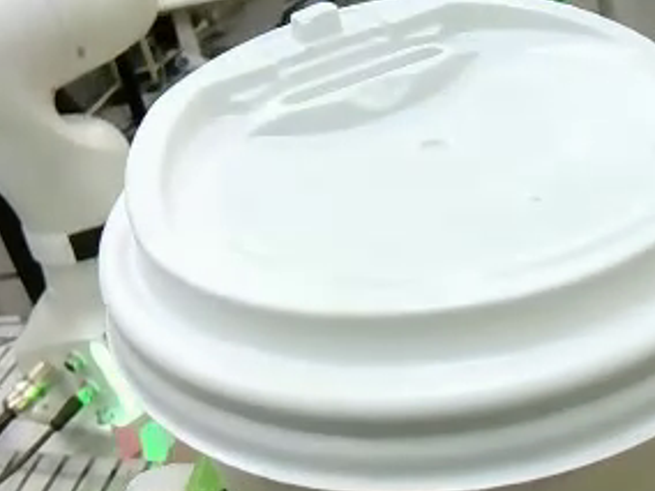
What depth would a depth sensor at the camera report for the white lid at column 443, row 213?
A: 15.4 centimeters
B: 8.8 centimeters
B

What's the z-distance of point column 261, row 206 from the camera?
A: 9.6 centimeters
B: 20.8 centimeters
A

point column 282, row 116 vs point column 640, row 351, which is further away
A: point column 640, row 351
B: point column 282, row 116
B

i need the depth for point column 199, row 229
A: 13.6 centimeters
B: 9.4 centimeters
B

Need to know the nearer one: point column 630, row 293 or point column 443, row 70.
A: point column 443, row 70
B: point column 630, row 293
B

